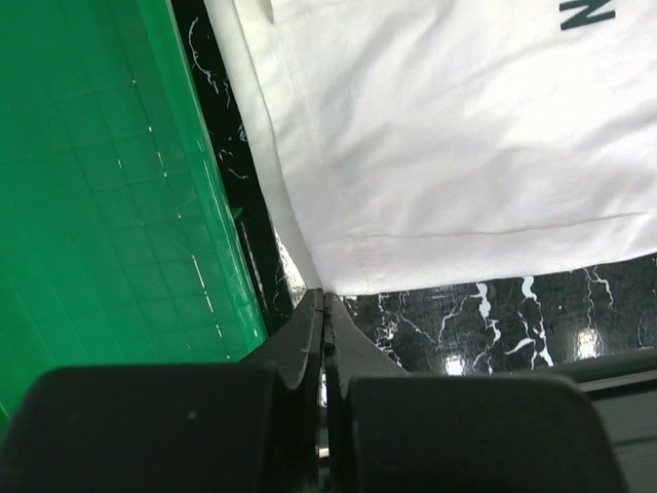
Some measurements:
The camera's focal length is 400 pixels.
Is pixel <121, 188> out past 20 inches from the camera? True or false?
false

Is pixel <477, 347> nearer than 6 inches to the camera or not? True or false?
false

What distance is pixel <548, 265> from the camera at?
10.9 inches

